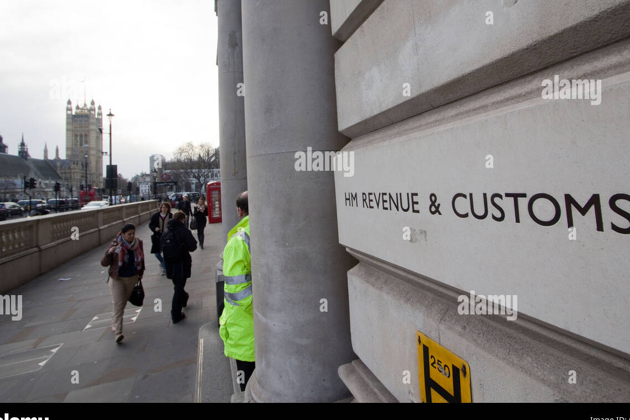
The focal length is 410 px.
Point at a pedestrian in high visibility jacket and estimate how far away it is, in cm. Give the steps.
Location: (238, 297)
Edges: (238, 196), (242, 390)
Size in the image = sqrt((242 - 238)**2 + (390 - 196)**2) = 194 px
Actual size ~ 179.4 cm
Depth = focal length * actual size / size in the image = 410 * 179.4 / 194 = 379.1 cm
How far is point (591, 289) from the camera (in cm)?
184.0
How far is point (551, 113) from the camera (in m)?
1.911
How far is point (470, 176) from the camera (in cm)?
214.9
